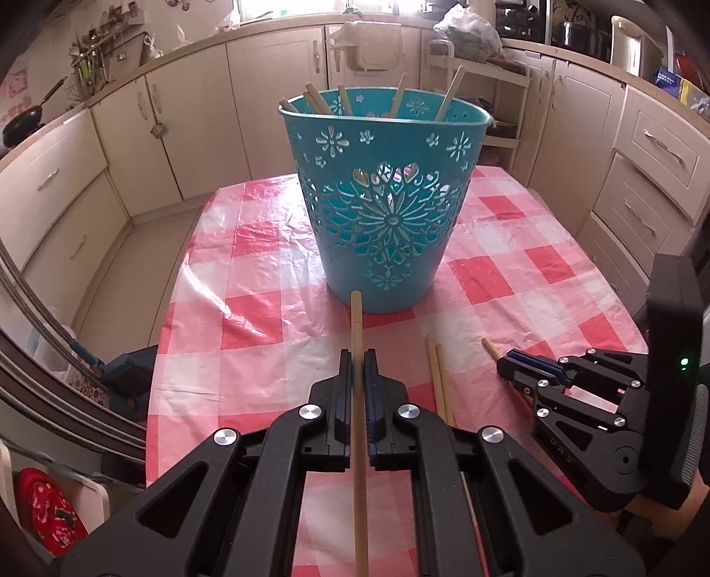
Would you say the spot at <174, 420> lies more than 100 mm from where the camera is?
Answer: yes
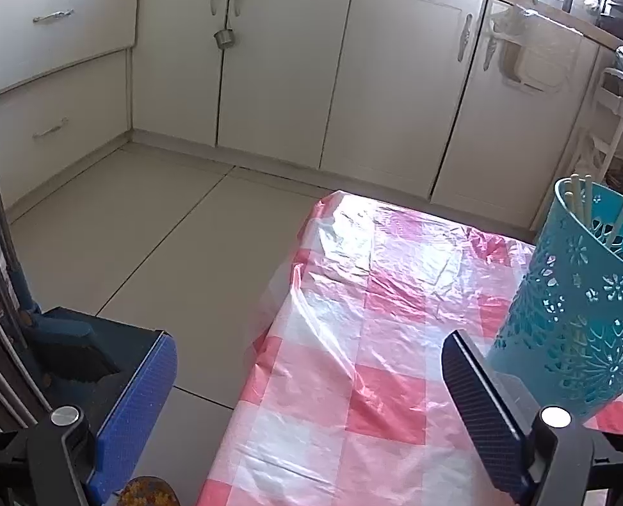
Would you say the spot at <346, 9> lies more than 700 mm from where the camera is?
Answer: yes
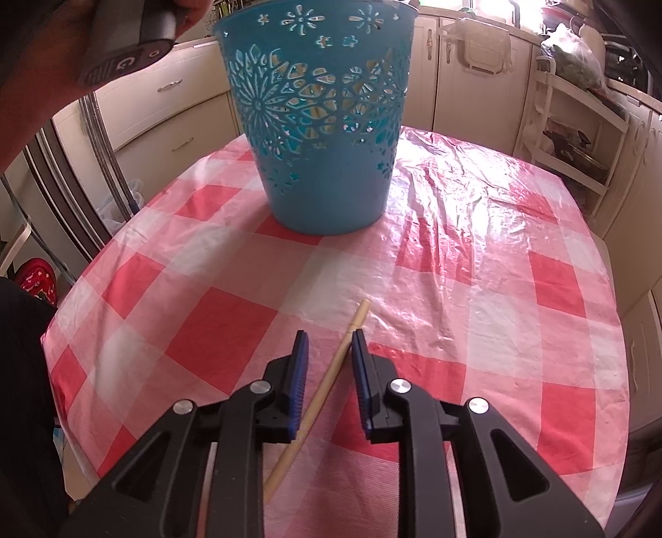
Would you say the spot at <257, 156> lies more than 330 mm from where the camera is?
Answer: no
